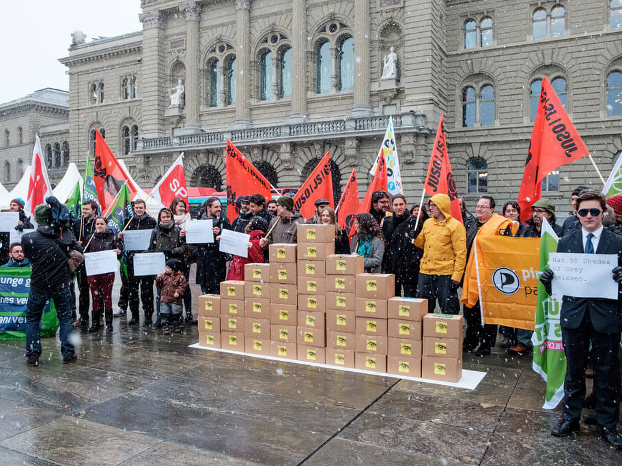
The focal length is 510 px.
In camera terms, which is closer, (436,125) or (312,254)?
(312,254)

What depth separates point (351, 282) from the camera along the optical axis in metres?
6.07

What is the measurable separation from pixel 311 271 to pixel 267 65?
28295 millimetres

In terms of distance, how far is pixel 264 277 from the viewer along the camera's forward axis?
6601mm

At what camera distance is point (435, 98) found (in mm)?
26940

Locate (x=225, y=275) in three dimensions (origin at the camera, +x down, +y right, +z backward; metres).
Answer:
(0.75, -1.49, -8.98)

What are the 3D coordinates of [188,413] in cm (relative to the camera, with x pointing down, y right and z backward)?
(165, -112, -468)

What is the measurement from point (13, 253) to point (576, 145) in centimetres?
833

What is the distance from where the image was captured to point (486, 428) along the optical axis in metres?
4.37

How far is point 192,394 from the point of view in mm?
5198

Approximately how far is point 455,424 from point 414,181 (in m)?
22.8

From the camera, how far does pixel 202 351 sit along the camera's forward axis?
682 cm

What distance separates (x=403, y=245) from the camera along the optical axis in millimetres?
7393

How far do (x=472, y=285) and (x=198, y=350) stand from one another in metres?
3.68

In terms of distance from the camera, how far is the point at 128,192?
9.69 m

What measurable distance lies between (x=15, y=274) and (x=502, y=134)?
84.5ft

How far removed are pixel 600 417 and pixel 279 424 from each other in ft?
8.61

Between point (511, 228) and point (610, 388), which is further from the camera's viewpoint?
point (511, 228)

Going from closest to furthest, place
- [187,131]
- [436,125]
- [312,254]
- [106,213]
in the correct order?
1. [312,254]
2. [106,213]
3. [436,125]
4. [187,131]

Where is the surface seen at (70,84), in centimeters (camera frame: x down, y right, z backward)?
(-1258, -2041, -4345)

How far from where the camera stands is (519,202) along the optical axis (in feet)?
24.1

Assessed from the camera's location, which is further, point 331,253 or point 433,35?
point 433,35

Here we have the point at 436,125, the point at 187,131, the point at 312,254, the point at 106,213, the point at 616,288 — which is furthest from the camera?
the point at 187,131
